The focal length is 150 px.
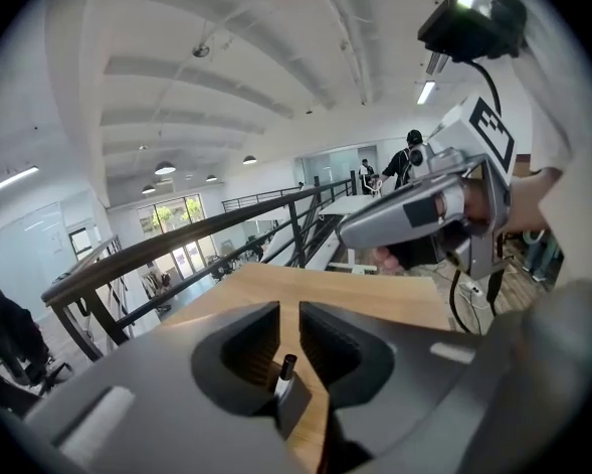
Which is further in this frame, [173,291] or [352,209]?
[352,209]

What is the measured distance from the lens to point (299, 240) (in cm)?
143.4

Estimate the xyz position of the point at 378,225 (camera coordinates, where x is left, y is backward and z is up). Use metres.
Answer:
(-0.063, -0.109, 0.008)

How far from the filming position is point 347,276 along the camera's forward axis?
0.52m

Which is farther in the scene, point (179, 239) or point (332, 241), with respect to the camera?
point (332, 241)

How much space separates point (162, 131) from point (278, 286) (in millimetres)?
5153

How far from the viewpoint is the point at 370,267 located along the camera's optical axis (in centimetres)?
149.6

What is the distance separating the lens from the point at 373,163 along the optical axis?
551.4 centimetres

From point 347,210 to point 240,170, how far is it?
19.691 feet

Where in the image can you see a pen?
(285, 371)

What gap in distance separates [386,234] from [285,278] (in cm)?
49.9

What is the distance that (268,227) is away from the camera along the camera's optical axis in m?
7.21

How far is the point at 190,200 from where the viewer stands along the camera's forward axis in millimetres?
5773

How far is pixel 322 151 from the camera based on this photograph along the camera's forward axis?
15.684 ft

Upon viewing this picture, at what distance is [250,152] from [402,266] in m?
6.66

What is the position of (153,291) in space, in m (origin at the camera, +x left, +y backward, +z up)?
(5.910, -4.682, -2.343)

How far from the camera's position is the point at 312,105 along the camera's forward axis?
3.91 meters

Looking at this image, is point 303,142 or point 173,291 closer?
point 173,291
